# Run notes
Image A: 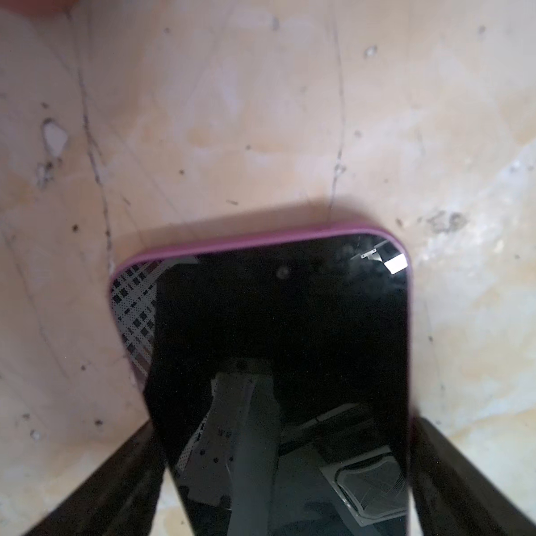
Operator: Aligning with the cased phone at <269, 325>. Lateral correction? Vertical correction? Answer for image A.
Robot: left 0.003 metres, up 0.042 metres
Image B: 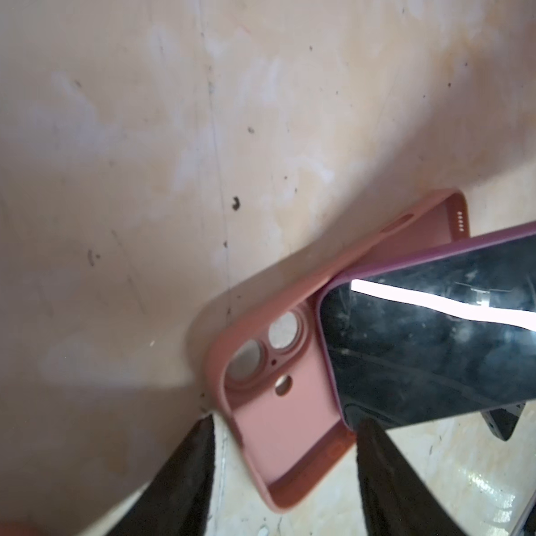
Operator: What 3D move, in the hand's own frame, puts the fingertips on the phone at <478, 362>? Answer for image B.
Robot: right 0.076 metres, up 0.002 metres, forward 0.028 metres
